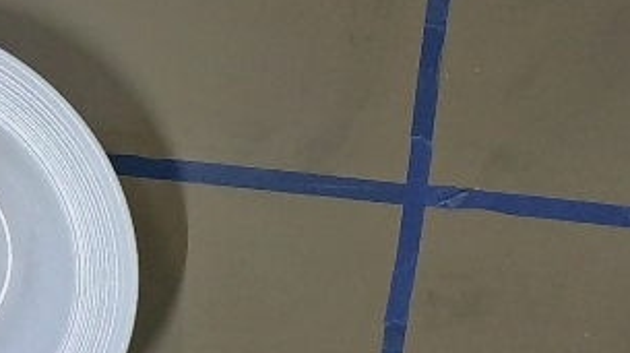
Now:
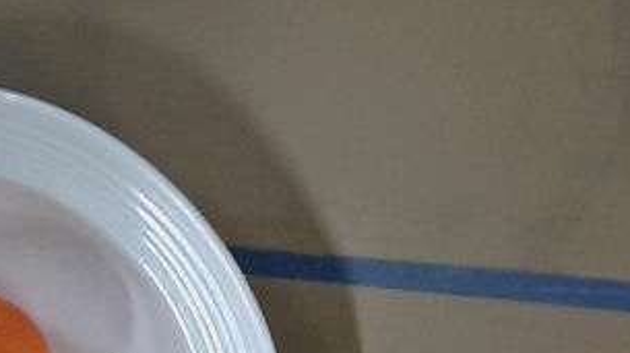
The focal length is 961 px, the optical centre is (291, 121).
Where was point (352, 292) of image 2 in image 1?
[183, 186]
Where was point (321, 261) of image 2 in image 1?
[160, 163]
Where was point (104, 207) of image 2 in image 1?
[5, 113]
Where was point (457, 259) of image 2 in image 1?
[261, 162]
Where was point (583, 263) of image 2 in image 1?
[346, 166]
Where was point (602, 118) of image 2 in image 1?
[364, 68]
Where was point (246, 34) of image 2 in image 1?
out of view
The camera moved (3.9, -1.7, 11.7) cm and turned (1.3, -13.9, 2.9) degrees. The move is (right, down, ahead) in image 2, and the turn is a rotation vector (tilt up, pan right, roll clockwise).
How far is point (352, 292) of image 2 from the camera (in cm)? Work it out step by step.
Same point in image 1: (183, 186)
Lens distortion: small
With the camera's turn undone = (183, 186) rotated by (-1.3, 13.9, -2.9) degrees = (421, 208)
Disparity in y = 208 − 292 = -84 px
Pixels from centre = 208 − 121 = 87 px
Depth = (focal length × move down − pixels from centre × move ahead) ÷ disparity = (961 × (-1.7) − 87 × 11.7) ÷ (-84) = (-1633.7 − 1017.9) ÷ (-84) = -2651.6 ÷ (-84) = 31.6 cm
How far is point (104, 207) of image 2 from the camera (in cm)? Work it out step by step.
Same point in image 1: (5, 113)
Lens distortion: small
With the camera's turn undone = (5, 113) rotated by (-1.3, 13.9, -2.9) degrees = (247, 143)
Disparity in x = 247 − 104 = 143 px
Pixels from centre = 247 − 291 = -44 px
Depth = (focal length × move right − pixels from centre × move ahead) ÷ disparity = (961 × 3.9 − (-44) × 11.7) ÷ 143 = (3747.9 − (-514.8)) ÷ 143 = 4262.7 ÷ 143 = 29.8 cm
